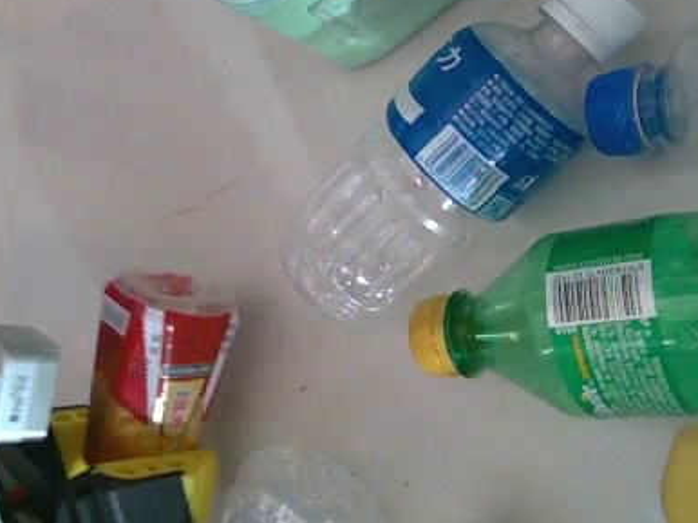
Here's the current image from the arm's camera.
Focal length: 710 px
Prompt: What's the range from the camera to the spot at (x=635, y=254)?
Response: I'd say 21.0 centimetres.

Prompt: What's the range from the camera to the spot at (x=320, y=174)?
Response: I'd say 36.7 centimetres.

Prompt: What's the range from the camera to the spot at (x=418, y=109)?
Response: I'd say 25.6 centimetres.

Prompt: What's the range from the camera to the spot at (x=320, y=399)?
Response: I'd say 34.8 centimetres.

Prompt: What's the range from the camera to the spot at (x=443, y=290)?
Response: I'd say 31.2 centimetres.

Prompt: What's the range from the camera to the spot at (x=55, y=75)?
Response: I'd say 56.5 centimetres.

